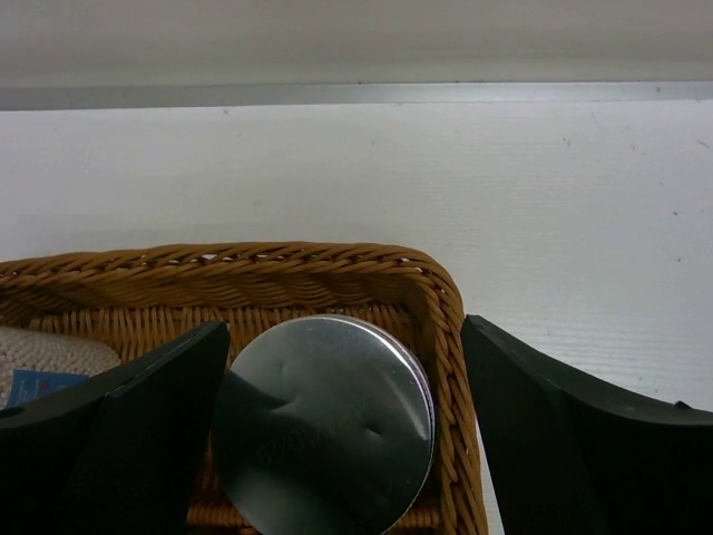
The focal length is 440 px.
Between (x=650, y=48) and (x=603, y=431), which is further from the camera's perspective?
(x=650, y=48)

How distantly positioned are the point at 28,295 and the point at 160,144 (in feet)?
0.46

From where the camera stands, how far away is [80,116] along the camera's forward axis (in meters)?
0.34

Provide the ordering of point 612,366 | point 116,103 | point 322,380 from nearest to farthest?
point 322,380 → point 612,366 → point 116,103

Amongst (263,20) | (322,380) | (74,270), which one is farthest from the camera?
(263,20)

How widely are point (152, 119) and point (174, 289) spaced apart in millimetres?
164

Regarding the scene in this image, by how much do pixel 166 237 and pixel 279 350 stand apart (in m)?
0.23

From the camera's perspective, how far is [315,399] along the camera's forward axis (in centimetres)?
11.5

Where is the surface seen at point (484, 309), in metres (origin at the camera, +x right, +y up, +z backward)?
(0.079, -0.024, -0.275)

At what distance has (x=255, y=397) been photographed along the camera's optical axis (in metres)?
0.12

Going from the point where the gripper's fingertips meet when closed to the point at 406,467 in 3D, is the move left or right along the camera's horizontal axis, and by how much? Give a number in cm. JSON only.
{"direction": "right", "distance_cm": 1.8}

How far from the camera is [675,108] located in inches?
12.06

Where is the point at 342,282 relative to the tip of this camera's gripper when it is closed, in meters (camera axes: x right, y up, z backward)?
(-0.004, 0.013, -0.093)

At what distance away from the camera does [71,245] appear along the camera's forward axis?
0.31m

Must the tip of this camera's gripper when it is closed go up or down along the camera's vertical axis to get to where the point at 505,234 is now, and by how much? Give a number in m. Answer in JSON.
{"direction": "up", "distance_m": 0.043}

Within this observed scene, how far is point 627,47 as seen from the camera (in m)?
0.30

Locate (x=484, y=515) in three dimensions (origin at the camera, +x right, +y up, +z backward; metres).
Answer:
(0.054, -0.105, -0.186)

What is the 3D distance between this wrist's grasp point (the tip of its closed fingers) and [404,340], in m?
0.12

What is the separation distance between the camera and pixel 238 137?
1.072ft

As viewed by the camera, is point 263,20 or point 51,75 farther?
point 51,75

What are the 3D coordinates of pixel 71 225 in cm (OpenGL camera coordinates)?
(-20.8, 3.3, -31.5)

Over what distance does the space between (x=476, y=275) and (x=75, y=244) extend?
0.921 feet

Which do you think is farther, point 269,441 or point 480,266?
point 480,266

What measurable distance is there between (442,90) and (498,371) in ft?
0.89

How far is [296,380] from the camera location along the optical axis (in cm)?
11.5

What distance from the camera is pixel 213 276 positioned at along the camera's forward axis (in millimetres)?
239

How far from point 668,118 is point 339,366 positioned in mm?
321
